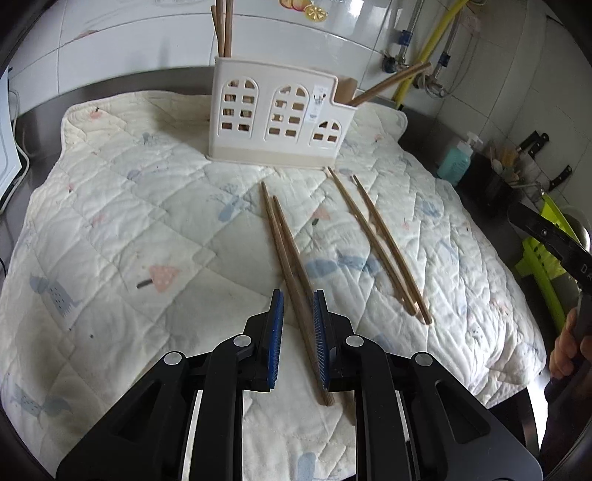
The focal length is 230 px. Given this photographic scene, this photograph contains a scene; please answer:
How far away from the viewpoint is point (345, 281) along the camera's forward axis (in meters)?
0.207

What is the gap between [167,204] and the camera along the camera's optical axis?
0.213 meters

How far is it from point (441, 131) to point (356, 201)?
1.716 ft

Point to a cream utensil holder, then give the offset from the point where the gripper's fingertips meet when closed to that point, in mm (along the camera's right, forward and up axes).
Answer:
(277, 115), offset (-26, 125, 190)

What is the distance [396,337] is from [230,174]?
0.259 m

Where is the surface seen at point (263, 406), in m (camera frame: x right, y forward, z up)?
(-0.023, 0.121, -0.111)

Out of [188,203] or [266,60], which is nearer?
[188,203]

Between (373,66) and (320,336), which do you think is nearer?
(320,336)

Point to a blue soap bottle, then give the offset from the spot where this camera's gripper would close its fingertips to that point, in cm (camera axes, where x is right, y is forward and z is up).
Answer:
[455,158], offset (40.4, 32.8, 24.2)

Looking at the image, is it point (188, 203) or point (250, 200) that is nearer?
point (188, 203)

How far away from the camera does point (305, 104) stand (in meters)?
0.248

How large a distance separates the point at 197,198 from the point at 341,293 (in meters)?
0.178

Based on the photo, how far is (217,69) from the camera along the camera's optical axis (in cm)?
19.5

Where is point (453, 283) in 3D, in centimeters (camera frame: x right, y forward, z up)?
(19.9, 24.0, -5.7)

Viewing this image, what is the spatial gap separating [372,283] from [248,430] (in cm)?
17.0

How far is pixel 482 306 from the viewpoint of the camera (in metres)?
0.224

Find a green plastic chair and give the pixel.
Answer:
(544, 259)

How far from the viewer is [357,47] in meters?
0.349

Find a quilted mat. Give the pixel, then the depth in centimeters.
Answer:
[111, 222], 17.7 centimeters

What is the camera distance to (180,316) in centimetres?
14.7

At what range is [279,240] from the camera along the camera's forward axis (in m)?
0.218
